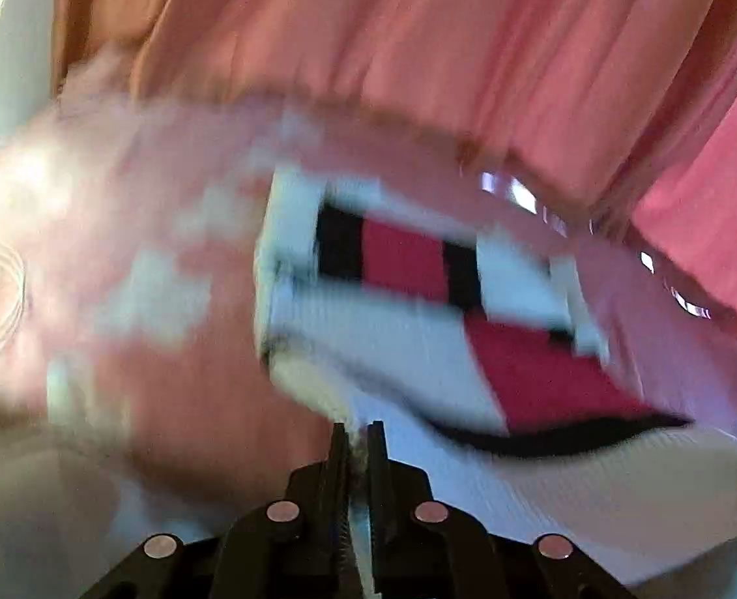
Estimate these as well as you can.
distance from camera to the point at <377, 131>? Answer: 706 mm
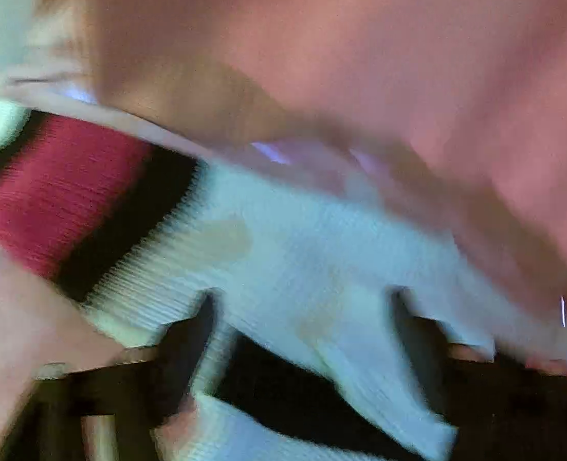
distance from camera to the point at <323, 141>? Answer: 248 mm
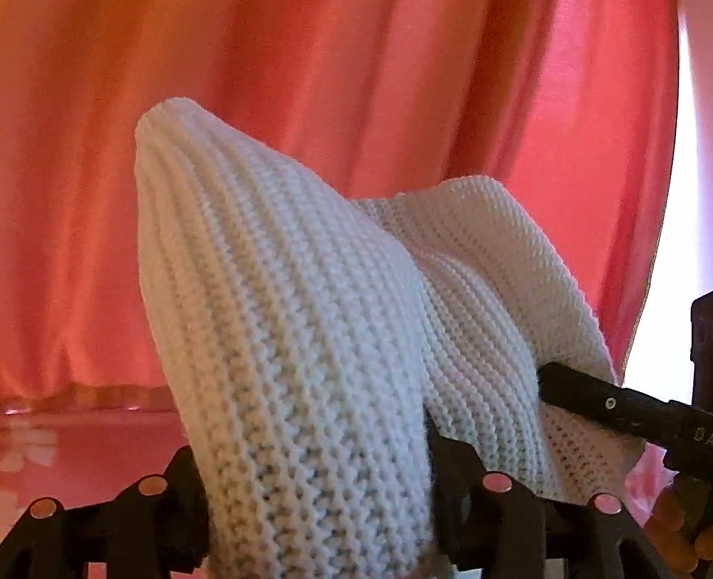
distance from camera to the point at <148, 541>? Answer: 57 mm
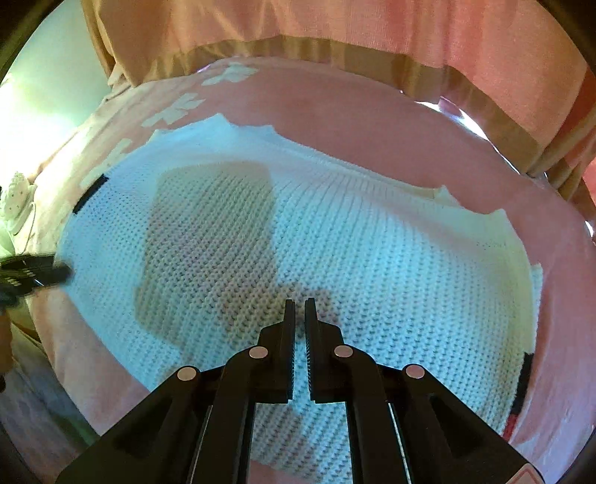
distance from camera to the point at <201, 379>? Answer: 67 mm
